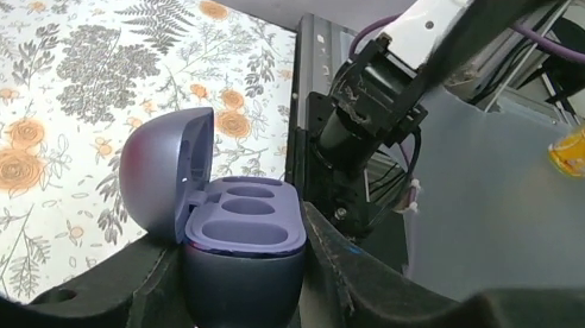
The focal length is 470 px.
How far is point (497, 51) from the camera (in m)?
0.701
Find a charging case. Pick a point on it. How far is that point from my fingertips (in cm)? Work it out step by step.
Where the fingertips would meet: at (247, 209), depth ≈ 14.9 cm
Charging case: at (239, 231), depth ≈ 10.3 cm
Forward = object depth − fingertip depth = 10.3 − 14.9 = -4.6 cm
Right of the fingertips ≈ -0.1 cm
Down from the fingertips ≈ -0.1 cm
Distance = √(forward² + right² + down²) = √((-4.6)² + (-0.1)² + (-0.1)²) = 4.6 cm
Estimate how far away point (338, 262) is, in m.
0.093
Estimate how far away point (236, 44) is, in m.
0.609
